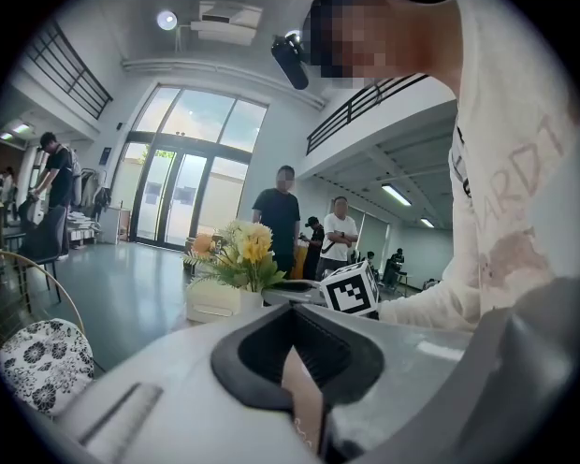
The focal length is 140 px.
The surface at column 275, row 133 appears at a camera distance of 3.045 m.
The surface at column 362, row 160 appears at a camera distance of 2.245 m.
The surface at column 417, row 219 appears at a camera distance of 3.904 m.
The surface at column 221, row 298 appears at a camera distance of 0.377 m.
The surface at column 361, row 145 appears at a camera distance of 1.610 m.
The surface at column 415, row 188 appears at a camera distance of 2.280 m.
